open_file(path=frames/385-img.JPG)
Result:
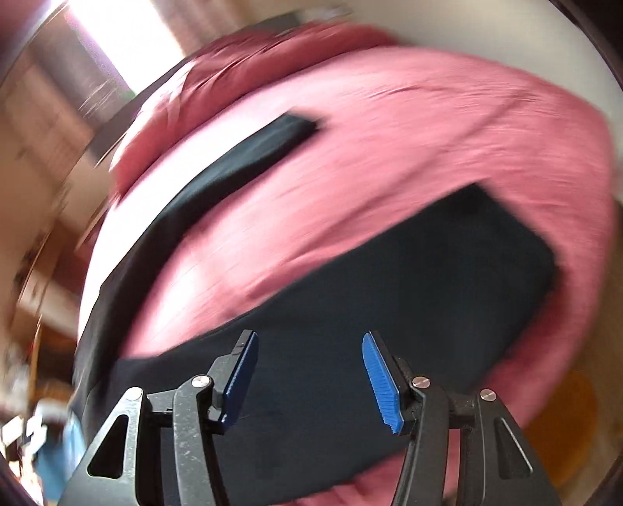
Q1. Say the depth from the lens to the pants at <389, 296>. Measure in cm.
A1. About 20.4 centimetres

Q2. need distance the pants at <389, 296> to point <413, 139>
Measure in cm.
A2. About 26.0 centimetres

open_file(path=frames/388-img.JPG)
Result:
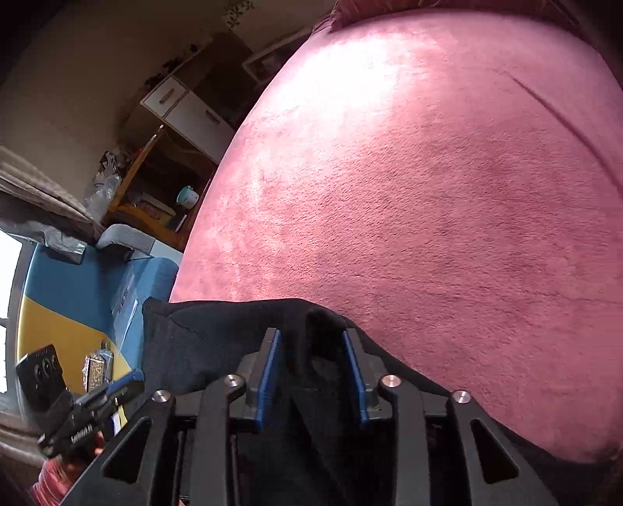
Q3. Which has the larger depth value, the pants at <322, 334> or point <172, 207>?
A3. Point <172, 207>

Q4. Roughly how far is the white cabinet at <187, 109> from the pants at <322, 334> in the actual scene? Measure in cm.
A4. About 146.0 centimetres

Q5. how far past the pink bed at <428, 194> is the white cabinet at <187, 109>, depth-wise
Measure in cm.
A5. About 82.9 centimetres

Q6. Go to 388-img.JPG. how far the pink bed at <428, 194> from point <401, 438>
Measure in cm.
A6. About 17.5 centimetres

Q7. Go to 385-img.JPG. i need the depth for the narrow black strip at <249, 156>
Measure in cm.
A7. About 39.1 centimetres

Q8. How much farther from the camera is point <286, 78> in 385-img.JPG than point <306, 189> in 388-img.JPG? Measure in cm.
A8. 55.3 centimetres

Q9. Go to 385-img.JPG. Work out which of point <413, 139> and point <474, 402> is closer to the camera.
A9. Point <474, 402>

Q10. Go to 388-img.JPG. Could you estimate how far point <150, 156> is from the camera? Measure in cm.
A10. About 100.4 centimetres

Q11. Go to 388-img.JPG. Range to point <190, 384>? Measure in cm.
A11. About 19.5 centimetres

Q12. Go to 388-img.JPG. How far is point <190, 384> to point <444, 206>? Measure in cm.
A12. About 27.5 centimetres

